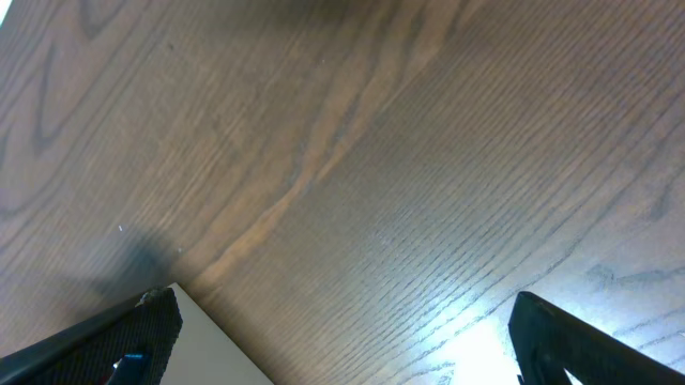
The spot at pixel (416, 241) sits 10.5in from the camera.
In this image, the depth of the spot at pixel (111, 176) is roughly 13.3in.
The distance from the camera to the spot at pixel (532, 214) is 9.5in.
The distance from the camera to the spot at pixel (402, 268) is 10.8in.
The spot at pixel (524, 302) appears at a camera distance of 3.4in.
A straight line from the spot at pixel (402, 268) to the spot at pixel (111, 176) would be 11.5in long.
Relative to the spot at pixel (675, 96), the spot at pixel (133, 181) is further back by 4.8in.
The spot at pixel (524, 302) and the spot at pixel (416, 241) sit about 7.1in from each other.
